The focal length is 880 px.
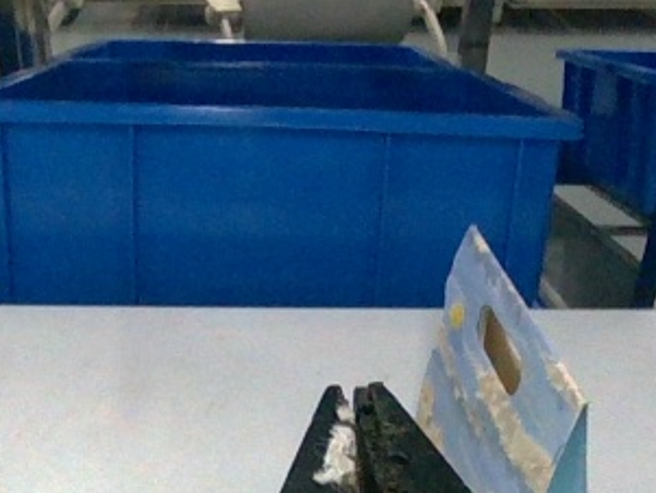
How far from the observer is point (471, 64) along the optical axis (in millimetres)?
1314

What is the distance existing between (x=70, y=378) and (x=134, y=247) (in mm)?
153

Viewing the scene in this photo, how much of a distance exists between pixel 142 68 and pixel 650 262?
58.9 cm

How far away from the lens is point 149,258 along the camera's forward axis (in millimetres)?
691

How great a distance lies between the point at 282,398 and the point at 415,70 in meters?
0.540

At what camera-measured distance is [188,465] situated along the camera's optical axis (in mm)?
496

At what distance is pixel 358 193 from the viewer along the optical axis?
2.231 feet

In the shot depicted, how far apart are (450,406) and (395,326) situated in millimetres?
183

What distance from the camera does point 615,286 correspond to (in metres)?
0.773

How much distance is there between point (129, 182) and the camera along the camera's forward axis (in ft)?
2.185

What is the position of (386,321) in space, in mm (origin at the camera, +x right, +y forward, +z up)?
(41, 622, -52)

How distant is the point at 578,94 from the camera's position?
4.145ft

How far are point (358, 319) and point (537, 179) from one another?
185mm

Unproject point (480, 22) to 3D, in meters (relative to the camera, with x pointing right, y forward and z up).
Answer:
(0.220, 1.273, 0.323)

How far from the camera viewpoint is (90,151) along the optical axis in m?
0.656

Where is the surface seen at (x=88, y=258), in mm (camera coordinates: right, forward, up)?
(-189, 689, -9)

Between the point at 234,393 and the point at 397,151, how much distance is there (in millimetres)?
229

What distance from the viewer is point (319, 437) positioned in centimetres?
8.9
